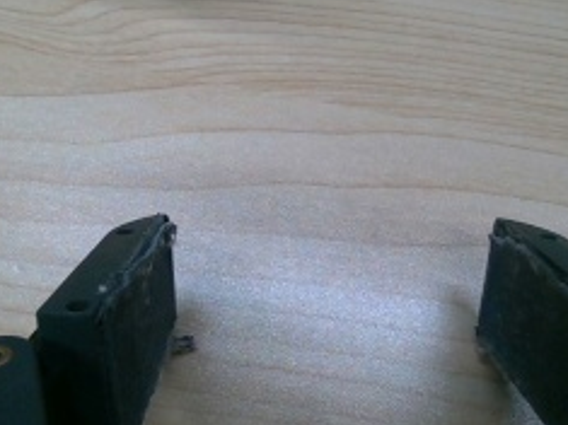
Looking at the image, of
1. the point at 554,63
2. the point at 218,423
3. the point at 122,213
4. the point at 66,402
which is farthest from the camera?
the point at 554,63

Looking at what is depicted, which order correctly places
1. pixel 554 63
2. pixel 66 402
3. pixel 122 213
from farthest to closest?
pixel 554 63 → pixel 122 213 → pixel 66 402

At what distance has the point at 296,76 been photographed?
0.464 ft

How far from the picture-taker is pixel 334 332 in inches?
4.14

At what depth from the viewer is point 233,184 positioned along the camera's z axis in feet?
0.404

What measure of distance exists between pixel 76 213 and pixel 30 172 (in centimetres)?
1.7

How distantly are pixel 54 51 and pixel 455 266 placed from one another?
11.9 centimetres

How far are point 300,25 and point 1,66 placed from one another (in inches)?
3.24

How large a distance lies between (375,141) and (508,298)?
0.189ft

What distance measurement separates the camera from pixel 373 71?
0.142 meters

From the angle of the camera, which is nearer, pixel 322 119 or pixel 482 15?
pixel 322 119

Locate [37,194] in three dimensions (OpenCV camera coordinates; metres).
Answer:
(-0.057, -0.004, 0.121)

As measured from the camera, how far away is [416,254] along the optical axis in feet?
0.375

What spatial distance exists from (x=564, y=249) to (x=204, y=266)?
0.225ft

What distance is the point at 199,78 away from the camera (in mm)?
140

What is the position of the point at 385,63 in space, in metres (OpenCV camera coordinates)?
(0.028, -0.040, 0.144)

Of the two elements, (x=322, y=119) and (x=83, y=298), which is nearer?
(x=83, y=298)

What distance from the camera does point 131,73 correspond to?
5.56 inches

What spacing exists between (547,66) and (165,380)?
5.00 inches

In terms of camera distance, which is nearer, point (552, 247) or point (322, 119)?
point (552, 247)

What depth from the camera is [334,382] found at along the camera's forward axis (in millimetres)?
100

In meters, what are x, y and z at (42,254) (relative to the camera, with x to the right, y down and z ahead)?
(-0.052, 0.009, 0.114)

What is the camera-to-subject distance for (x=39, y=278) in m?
0.111
